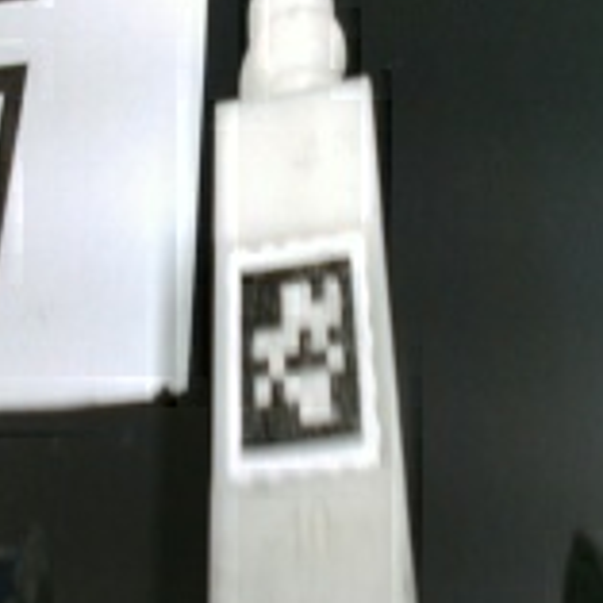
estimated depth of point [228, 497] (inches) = 3.7
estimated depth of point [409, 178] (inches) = 5.7
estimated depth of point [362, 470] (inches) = 3.7
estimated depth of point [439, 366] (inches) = 5.2
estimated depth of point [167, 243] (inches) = 5.7
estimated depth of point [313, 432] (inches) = 3.8
